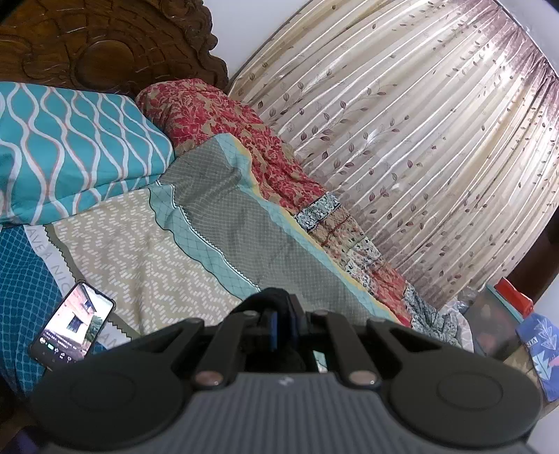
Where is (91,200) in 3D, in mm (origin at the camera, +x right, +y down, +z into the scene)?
(-380, -77, 403)

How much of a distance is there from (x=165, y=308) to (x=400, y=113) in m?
1.419

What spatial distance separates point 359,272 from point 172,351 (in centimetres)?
99.9

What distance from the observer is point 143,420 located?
39mm

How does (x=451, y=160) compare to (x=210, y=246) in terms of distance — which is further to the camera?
(x=451, y=160)

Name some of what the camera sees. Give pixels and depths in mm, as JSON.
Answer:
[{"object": "phone", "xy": [71, 322], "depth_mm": 249}, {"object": "curtain", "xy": [419, 147], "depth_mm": 1242}]

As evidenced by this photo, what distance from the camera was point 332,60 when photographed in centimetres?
118.1

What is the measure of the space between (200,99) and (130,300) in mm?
669

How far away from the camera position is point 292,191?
3.536 ft

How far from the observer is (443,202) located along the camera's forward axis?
4.261ft

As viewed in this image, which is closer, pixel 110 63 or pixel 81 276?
pixel 81 276

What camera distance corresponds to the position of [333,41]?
1136 mm

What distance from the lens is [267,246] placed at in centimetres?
77.3

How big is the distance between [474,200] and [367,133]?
771 millimetres

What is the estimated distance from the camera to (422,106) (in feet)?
3.813

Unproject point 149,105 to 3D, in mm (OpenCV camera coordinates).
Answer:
(-410, -406, 634)

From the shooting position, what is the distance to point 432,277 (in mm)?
1459

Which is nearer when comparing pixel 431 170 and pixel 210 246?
pixel 210 246
